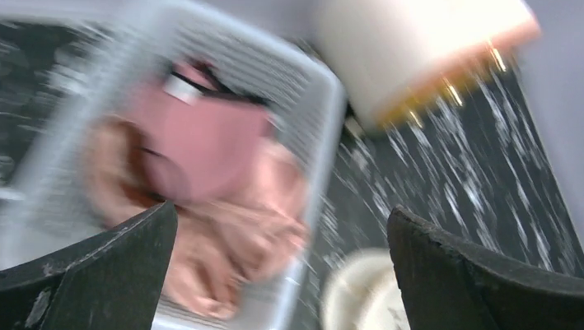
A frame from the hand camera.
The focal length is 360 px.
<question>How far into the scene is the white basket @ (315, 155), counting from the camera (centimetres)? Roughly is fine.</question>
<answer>43 centimetres</answer>
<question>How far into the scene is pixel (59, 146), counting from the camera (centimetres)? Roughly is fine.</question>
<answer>32 centimetres</answer>
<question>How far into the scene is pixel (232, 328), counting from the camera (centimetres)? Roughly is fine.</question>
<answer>34 centimetres</answer>
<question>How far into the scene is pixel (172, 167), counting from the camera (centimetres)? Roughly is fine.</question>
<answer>35 centimetres</answer>
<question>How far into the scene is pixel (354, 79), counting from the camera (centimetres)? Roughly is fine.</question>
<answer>48 centimetres</answer>
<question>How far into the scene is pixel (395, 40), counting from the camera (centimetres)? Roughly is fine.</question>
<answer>41 centimetres</answer>
